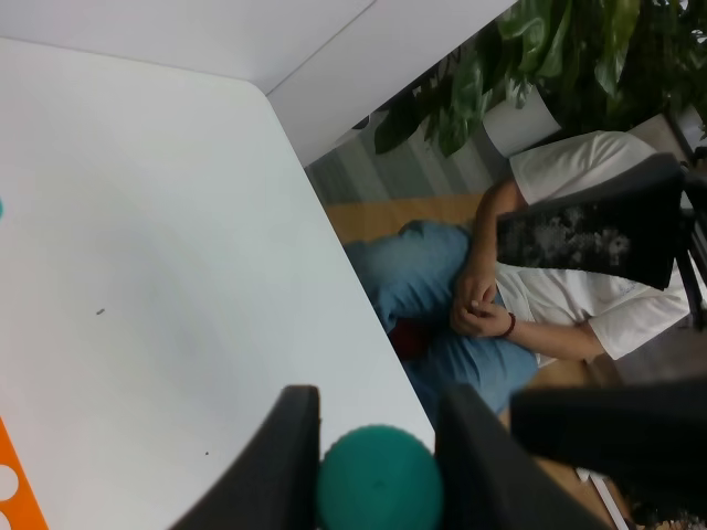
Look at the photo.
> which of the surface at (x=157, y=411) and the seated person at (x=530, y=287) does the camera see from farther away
seated person at (x=530, y=287)
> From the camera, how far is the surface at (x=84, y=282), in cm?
44
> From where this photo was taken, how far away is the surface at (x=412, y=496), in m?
0.10
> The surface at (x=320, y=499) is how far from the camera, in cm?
10
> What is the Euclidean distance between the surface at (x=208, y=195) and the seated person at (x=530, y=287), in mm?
881
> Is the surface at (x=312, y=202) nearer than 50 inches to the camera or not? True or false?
true
